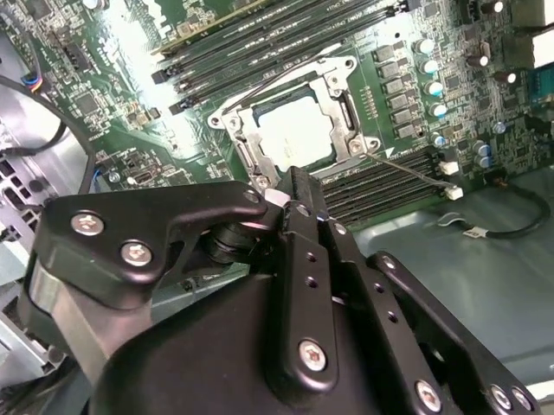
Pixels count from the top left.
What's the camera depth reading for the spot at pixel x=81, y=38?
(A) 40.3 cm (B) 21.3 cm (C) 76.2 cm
B
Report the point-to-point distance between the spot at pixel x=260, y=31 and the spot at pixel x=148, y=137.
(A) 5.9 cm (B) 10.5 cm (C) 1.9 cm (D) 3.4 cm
B
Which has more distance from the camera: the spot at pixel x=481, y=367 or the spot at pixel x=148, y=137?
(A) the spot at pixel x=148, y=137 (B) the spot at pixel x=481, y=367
A
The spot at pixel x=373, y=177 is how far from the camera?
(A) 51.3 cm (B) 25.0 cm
B
